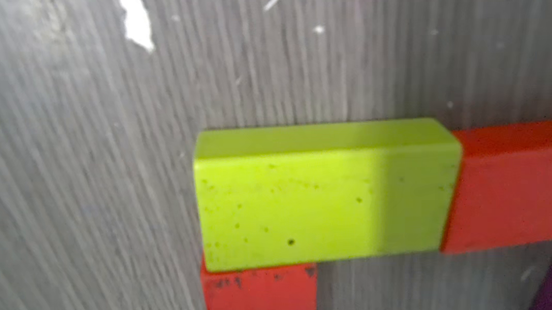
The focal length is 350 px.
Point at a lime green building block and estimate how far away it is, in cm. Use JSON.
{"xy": [324, 191], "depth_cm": 7.8}
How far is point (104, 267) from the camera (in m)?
0.097
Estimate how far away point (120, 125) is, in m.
0.080
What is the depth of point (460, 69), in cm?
8.4
